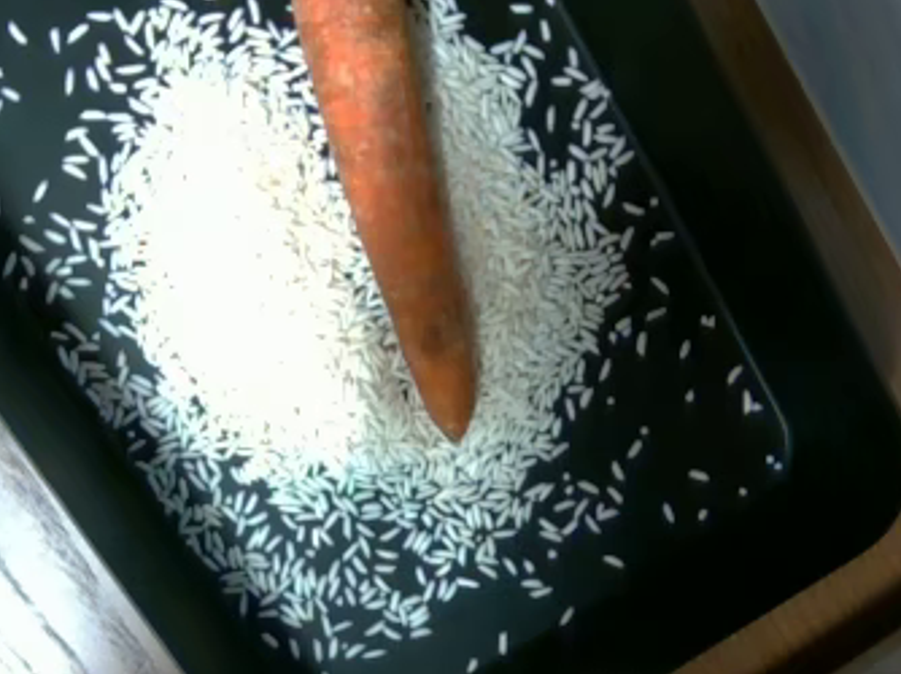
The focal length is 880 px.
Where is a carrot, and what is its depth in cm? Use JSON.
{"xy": [352, 17], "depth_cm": 20.4}
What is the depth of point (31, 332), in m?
0.24
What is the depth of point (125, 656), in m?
0.26
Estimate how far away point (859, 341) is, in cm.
21.6
